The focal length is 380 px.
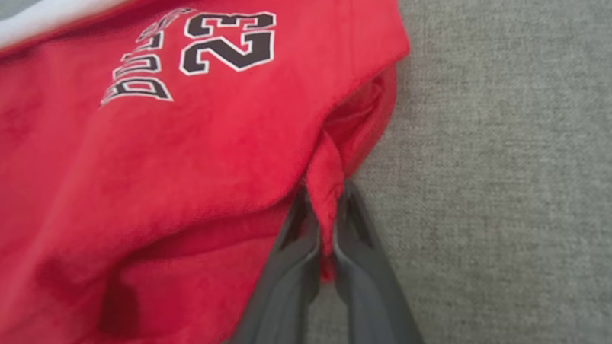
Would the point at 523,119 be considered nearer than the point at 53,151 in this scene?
Yes

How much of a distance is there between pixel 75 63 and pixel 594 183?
0.551 feet

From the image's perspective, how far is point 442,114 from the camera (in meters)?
0.086

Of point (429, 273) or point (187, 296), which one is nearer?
point (429, 273)

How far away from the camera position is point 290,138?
92mm

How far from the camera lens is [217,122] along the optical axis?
101 mm

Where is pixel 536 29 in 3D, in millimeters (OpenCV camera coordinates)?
(61, -38, 92)

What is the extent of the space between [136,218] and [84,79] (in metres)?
0.076

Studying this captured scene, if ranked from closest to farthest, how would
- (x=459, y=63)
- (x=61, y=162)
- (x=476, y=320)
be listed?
1. (x=476, y=320)
2. (x=459, y=63)
3. (x=61, y=162)

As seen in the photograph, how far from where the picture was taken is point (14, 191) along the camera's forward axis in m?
0.126

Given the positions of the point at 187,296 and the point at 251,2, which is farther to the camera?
the point at 251,2

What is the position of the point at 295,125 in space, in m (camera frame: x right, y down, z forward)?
(-0.002, -0.012, 0.093)

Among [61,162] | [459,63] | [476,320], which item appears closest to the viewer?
[476,320]

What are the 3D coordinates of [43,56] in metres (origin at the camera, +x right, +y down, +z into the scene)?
(-0.103, -0.045, 0.152)

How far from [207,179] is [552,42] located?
9.4 cm

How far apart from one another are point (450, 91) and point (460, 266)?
0.138ft

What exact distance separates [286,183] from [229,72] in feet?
0.134

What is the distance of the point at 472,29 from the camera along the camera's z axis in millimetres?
97

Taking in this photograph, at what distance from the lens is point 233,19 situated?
0.121m

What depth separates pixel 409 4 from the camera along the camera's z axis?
0.353 feet

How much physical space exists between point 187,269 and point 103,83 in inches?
3.19

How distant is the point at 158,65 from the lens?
4.55 inches

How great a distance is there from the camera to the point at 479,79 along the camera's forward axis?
8.8cm
